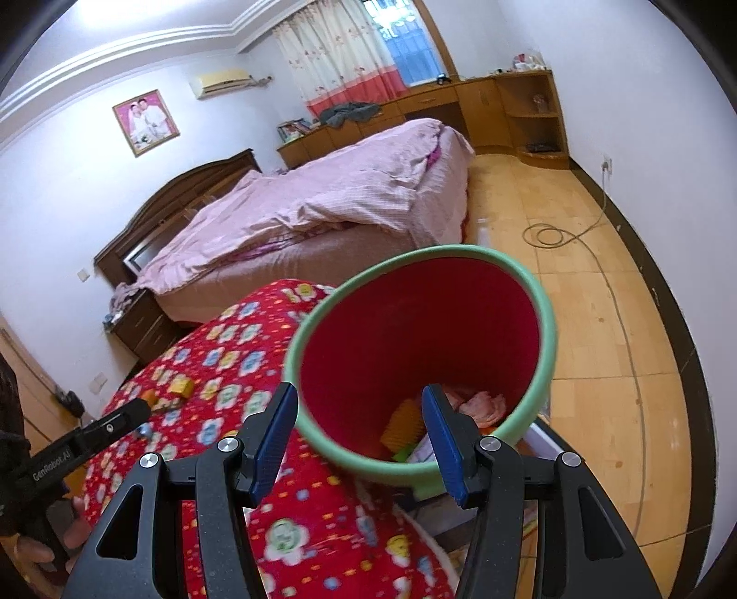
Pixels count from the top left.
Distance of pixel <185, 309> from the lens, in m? 1.498 m
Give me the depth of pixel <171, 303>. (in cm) 153.3 cm
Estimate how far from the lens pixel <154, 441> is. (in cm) 29.3 cm
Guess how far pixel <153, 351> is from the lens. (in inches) 62.9 in
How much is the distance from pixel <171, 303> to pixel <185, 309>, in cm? 16.3 cm
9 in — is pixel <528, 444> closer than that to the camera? No
